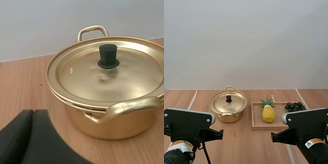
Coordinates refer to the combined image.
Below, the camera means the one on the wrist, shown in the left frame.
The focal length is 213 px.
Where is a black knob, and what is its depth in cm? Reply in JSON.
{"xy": [108, 56], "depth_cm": 26.9}
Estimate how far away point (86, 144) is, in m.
0.276
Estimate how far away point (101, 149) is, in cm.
26.6
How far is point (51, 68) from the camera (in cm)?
30.5
